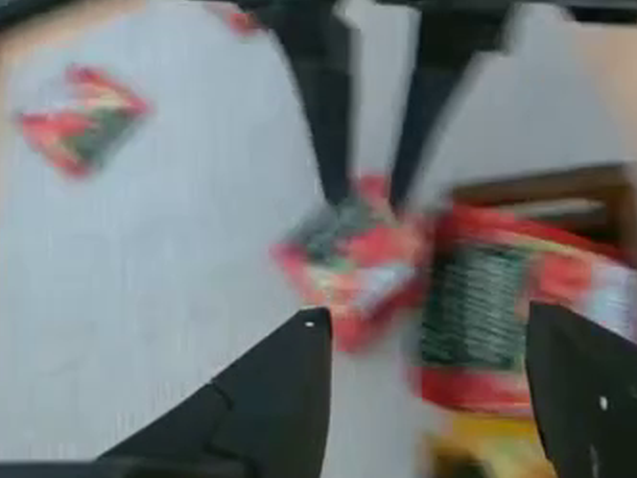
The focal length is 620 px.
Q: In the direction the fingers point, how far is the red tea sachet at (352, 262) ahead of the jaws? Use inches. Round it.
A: Approx. 7 in
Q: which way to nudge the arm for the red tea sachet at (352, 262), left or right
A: Left
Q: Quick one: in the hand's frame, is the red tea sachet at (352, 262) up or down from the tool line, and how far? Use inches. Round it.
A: 3 in down
